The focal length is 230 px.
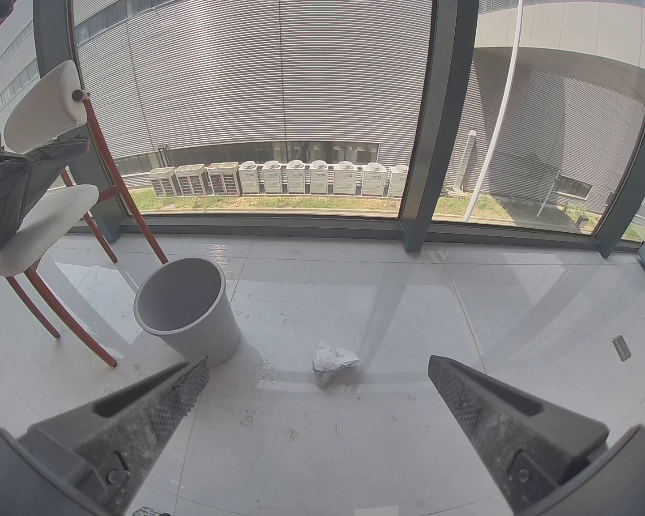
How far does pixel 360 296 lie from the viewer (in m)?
0.78

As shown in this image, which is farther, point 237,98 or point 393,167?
point 393,167

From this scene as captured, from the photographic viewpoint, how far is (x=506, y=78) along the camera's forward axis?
0.57m

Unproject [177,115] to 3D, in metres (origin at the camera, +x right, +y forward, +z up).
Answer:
(-0.570, 0.723, 0.556)

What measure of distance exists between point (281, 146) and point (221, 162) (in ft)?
0.88

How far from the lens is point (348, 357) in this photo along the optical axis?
0.57 m

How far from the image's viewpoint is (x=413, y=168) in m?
0.84

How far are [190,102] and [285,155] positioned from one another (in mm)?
433

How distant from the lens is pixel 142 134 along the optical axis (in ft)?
2.50

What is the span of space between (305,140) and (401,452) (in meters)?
1.00

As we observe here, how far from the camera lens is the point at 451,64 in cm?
47.3

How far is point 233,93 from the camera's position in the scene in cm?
68.6

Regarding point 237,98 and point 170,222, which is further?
point 170,222

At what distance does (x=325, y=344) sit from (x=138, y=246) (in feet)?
3.27

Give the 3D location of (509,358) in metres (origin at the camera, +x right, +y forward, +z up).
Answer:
(0.597, 0.589, -0.324)

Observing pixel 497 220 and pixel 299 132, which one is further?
pixel 497 220

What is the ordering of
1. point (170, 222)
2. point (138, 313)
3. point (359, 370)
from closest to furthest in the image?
point (138, 313)
point (359, 370)
point (170, 222)

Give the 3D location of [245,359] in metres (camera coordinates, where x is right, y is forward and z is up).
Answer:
(-0.217, 0.610, -0.287)

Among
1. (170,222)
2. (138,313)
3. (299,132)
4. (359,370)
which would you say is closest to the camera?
(138,313)

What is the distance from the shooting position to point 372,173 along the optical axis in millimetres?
891

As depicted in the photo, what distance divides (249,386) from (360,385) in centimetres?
28.9

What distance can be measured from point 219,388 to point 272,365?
0.16 metres

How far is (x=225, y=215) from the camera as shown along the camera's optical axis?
1.02 meters
